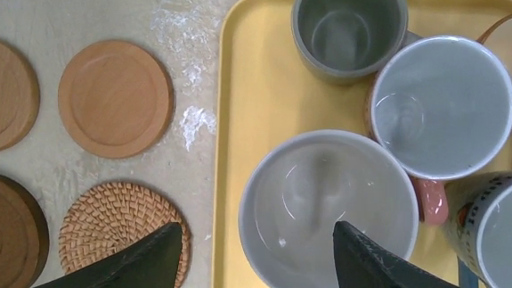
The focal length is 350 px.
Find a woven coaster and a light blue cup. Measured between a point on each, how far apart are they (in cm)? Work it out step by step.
Woven coaster: pixel (116, 213), depth: about 27.1 cm
Light blue cup: pixel (323, 177), depth: about 25.4 cm
Offset in the image plane: about 16.3 cm
Depth offset = 27.1 - 25.4 = 1.7 cm
Straight-line distance = sqrt(offset in the image plane^2 + depth offset^2) = sqrt(16.3^2 + 1.7^2) = 16.4 cm
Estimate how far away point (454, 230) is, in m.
0.197
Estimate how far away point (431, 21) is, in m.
0.245
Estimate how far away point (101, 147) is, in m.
0.266
